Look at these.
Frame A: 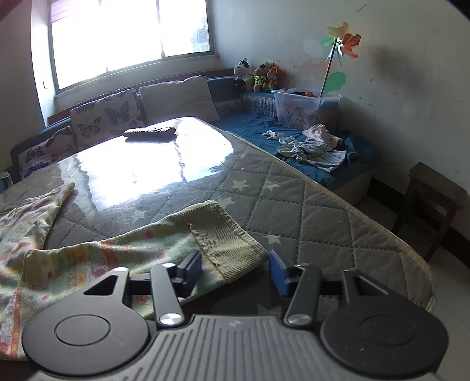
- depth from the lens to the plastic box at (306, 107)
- Maybe 1230 millimeters.
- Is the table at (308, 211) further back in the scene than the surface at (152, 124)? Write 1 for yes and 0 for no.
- 0
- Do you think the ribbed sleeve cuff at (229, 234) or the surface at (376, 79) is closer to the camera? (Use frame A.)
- the ribbed sleeve cuff at (229, 234)
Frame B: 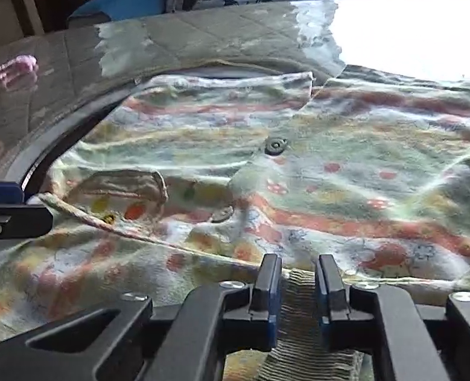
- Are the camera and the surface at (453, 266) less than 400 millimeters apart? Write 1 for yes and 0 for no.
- 1
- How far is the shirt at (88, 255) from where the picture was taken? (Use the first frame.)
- That's 180 millimeters.
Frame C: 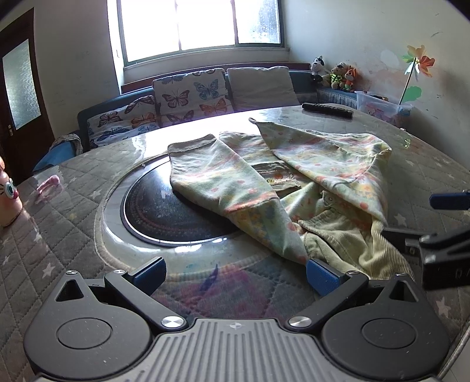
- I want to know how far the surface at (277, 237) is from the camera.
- Its depth is about 201 millimeters.
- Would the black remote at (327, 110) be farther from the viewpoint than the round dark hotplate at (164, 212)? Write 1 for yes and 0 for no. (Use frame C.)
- 1
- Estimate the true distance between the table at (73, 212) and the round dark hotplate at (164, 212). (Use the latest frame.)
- About 175 millimeters apart.
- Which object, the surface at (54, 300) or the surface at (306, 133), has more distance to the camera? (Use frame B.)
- Probably the surface at (306, 133).
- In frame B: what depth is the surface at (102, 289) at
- I'd say 203 millimeters.
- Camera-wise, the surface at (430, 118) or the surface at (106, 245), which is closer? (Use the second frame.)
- The surface at (106, 245) is closest.
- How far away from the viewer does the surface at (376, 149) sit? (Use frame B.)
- It's roughly 264 millimeters from the lens.
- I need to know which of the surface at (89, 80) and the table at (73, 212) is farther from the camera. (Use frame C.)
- The farther one is the surface at (89, 80).
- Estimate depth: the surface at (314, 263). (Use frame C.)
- That's 122 millimeters.
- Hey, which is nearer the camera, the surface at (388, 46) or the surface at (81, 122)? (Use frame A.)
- the surface at (388, 46)
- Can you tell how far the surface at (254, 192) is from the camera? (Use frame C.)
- I'd estimate 248 millimeters.
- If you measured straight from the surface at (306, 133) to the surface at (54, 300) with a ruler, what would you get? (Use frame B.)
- Around 192 millimeters.
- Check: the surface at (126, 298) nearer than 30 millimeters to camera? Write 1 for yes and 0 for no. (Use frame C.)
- 0
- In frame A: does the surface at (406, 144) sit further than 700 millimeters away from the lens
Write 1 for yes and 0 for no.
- 1
